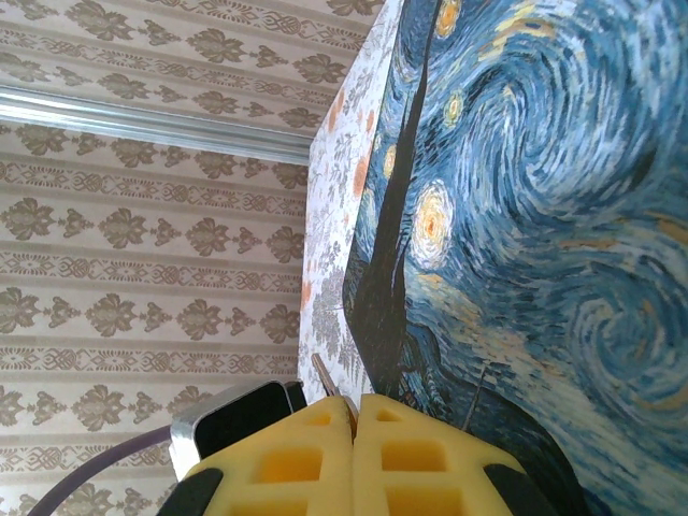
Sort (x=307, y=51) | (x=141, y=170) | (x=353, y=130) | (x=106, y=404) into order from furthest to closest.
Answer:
(x=141, y=170)
(x=106, y=404)
(x=307, y=51)
(x=353, y=130)

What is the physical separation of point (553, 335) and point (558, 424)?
13mm

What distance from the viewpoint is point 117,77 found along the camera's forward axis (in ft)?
2.01

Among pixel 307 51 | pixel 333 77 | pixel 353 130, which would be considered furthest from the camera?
pixel 333 77

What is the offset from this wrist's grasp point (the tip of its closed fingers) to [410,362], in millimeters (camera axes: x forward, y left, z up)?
(16, -15, 8)

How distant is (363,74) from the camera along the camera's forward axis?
17.45 inches

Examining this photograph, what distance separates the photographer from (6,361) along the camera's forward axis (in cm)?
61.3

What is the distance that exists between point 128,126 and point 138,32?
218mm

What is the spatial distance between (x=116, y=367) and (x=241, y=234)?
0.29 meters

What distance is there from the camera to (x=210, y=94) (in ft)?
2.12

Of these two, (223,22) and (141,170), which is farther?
(141,170)

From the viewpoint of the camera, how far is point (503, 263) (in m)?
0.08

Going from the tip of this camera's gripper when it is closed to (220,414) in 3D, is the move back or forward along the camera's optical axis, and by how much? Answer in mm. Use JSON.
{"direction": "forward", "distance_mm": 58}

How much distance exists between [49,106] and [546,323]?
2.690 ft

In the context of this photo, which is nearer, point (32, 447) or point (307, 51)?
point (307, 51)

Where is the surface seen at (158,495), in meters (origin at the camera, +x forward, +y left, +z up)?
(0.639, 0.290, -0.365)

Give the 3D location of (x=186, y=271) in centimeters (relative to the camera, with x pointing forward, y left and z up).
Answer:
(70.7, 27.1, -2.3)

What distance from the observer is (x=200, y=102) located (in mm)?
671

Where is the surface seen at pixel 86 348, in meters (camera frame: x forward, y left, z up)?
(0.645, 0.404, -0.141)

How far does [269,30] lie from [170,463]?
2.105ft

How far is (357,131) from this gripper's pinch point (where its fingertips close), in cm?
39.2

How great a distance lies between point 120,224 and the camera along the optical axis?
68.8 cm

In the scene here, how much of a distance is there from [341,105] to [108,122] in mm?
421

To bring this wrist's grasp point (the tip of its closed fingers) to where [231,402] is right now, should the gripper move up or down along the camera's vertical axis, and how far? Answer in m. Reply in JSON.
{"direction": "down", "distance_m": 0.019}

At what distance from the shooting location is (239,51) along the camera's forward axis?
54.6cm

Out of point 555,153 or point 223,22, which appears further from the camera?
point 223,22

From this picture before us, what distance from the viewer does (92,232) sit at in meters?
0.67
